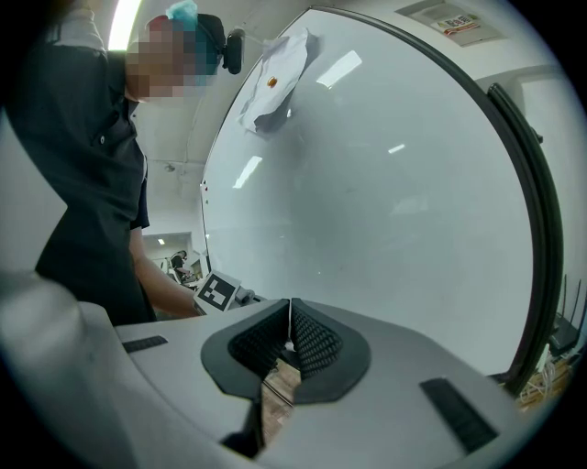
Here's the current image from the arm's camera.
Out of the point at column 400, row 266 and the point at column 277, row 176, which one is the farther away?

The point at column 277, row 176

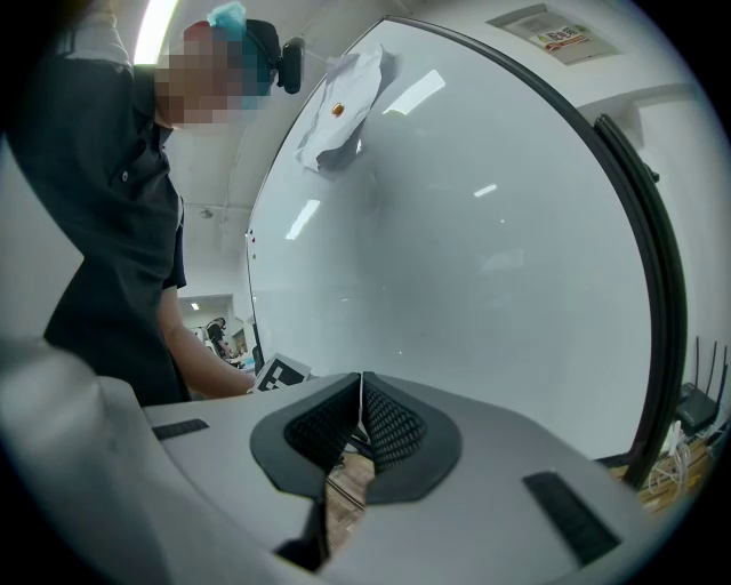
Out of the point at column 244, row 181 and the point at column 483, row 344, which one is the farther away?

The point at column 244, row 181

